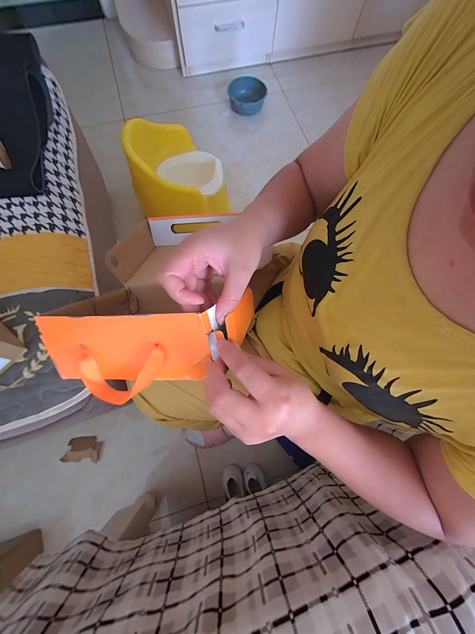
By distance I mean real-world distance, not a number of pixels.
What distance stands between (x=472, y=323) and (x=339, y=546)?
304mm

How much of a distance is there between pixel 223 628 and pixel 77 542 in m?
0.34

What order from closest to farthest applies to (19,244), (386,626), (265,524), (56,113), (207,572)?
(386,626) < (207,572) < (265,524) < (19,244) < (56,113)

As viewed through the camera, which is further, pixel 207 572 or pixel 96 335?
pixel 207 572

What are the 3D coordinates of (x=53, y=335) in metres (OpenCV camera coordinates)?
(-0.209, 0.021, 0.253)

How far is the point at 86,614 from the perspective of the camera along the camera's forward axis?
0.28m

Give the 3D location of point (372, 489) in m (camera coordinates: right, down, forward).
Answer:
(0.147, 0.188, 0.242)

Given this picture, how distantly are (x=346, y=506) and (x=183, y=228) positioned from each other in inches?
22.35

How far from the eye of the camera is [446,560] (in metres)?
0.24

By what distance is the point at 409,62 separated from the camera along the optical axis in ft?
0.58

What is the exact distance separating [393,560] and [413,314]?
0.28 metres

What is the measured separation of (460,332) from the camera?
0.17 metres

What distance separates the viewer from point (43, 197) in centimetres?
46.9

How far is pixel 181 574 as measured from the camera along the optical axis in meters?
0.31

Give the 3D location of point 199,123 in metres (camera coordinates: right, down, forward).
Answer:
(-0.180, -0.924, 1.060)

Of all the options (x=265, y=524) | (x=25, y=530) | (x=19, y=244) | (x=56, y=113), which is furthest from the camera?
(x=25, y=530)

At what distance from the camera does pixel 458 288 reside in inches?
6.55

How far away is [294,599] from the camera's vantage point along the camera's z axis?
0.23 meters

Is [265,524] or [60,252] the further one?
[60,252]

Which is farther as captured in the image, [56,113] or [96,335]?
[56,113]

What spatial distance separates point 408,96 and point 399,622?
1.538 feet

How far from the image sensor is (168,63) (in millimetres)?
1196

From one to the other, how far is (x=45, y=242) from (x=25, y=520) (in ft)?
2.63
